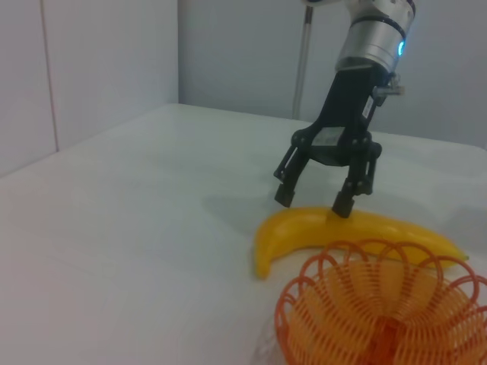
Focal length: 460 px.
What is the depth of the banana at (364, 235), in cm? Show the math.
Real span ≈ 16.1 cm
Edge pixels: (253, 246), (429, 229)
Span in the image = √((429 − 253)² + (246 − 229)²) = 177 px
Distance from the camera = focal length × real span / span in the image = 460 × 16.1 / 177 = 41.8 cm
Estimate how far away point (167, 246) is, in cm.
41.6
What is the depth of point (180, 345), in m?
0.305
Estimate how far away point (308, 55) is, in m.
0.822
